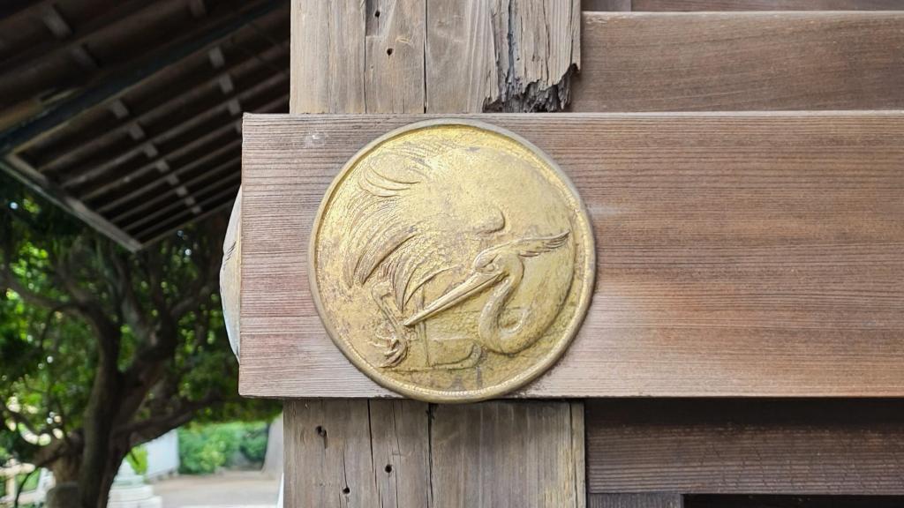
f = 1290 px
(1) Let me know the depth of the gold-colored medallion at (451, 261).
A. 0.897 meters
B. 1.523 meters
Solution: A.
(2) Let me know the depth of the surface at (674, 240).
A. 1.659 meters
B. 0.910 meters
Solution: B.
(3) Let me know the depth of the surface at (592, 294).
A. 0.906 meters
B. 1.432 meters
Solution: A.
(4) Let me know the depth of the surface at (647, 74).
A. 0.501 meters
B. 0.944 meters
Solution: B.
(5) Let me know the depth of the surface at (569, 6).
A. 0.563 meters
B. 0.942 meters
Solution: B.
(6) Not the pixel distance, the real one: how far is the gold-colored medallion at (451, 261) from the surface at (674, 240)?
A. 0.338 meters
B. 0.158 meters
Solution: B.
